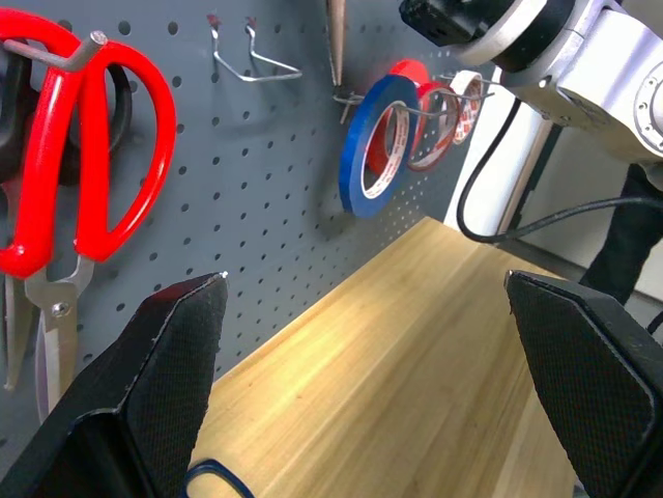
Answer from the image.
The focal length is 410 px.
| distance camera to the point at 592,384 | 7.0 centimetres |
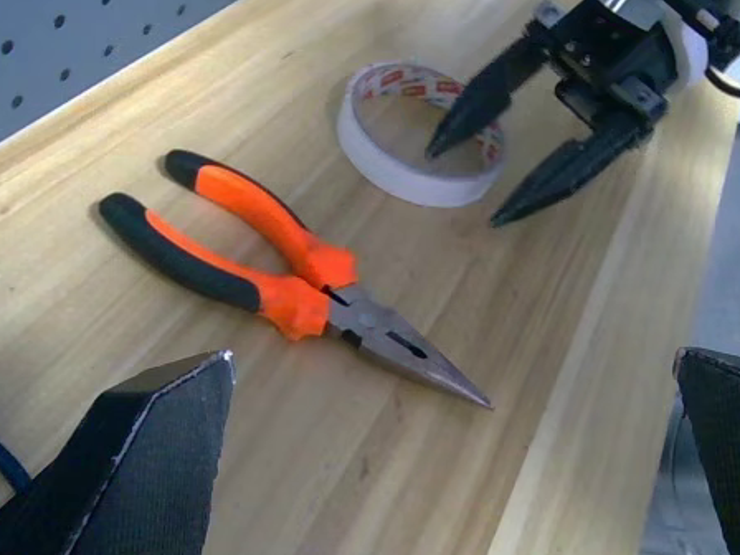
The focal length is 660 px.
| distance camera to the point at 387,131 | 33.4 centimetres |
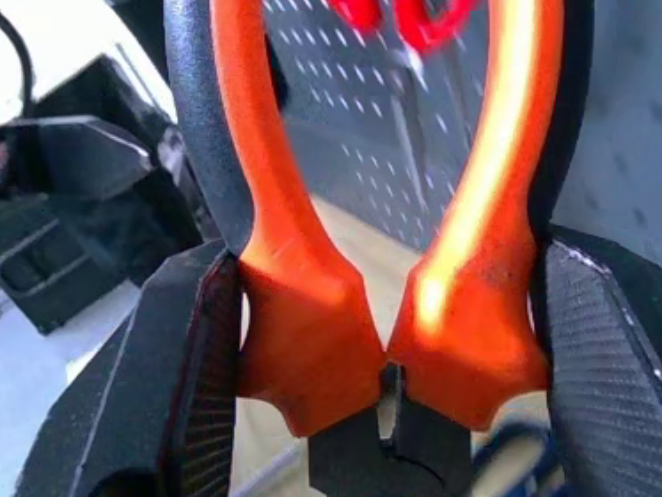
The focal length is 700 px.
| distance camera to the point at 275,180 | 8.7 centimetres |
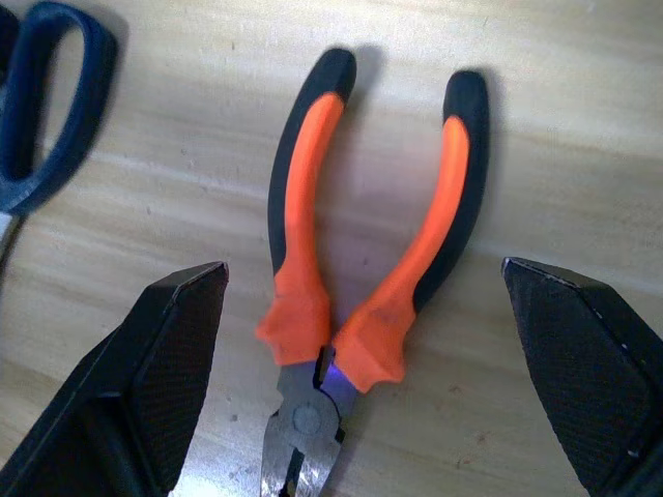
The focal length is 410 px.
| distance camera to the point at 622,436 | 6.3 centimetres |
